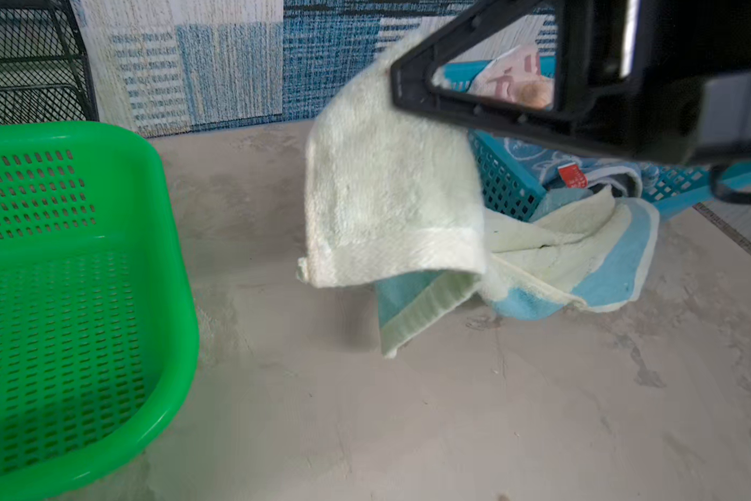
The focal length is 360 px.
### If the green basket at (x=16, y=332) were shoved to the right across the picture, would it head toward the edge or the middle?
the middle

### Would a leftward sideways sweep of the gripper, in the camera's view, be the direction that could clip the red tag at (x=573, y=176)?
no

